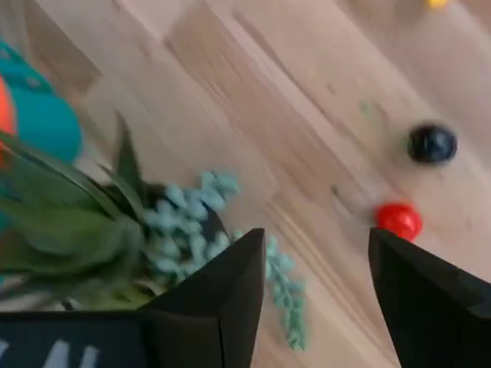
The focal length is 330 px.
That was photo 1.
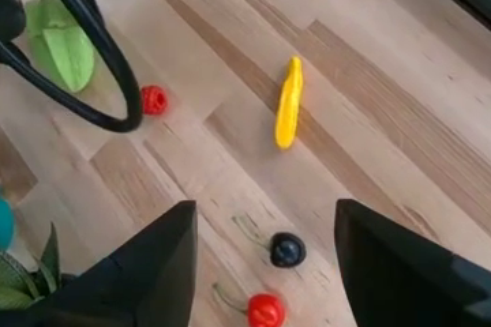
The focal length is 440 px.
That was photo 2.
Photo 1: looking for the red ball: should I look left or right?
right
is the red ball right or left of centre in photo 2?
left
